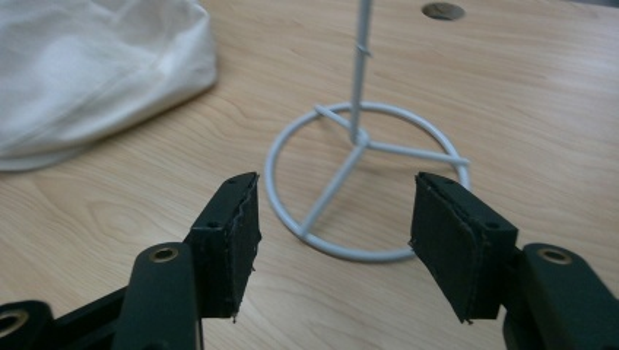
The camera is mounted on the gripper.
Guess how far the surface at (527, 150) is from the lens. Use m. No need to be exact.
=> around 0.22 m
Guess how far the surface at (516, 308) is from the lens. Use m. No need to be exact.
=> around 0.07 m
Guess how far the surface at (599, 290) is from the lens. Use m. No need to be exact.
=> around 0.06 m
Guess how far the surface at (567, 180) is from the lens. Use m. No need to be exact.
=> around 0.21 m
Guess how far the surface at (187, 56) is from the lens. Use m. No need to be exact.
=> around 0.27 m
